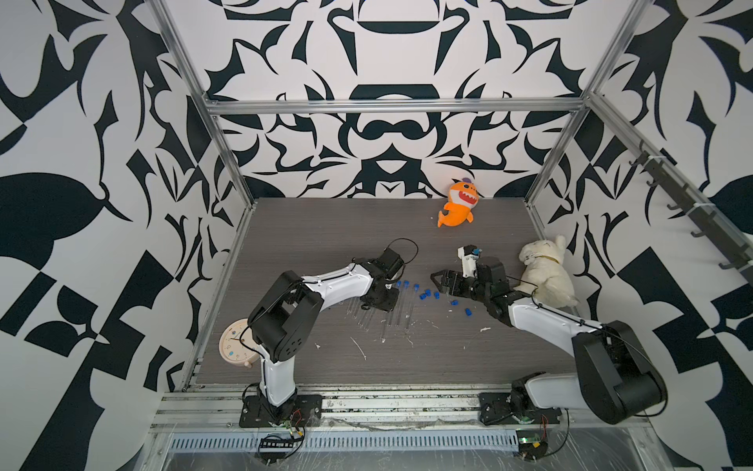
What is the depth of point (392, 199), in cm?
126.4
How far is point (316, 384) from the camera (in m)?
0.808
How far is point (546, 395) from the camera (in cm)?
59.8
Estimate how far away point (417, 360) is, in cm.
83.7
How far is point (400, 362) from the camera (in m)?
0.832
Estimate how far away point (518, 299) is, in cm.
65.2
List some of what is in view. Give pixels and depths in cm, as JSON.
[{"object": "orange shark plush toy", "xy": [462, 196], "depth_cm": 114.2}]
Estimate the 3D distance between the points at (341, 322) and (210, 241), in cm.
53.1
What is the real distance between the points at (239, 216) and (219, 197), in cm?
18.3
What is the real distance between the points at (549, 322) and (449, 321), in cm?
39.8
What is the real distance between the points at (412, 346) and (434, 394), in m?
0.132
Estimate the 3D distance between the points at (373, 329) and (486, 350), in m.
0.330
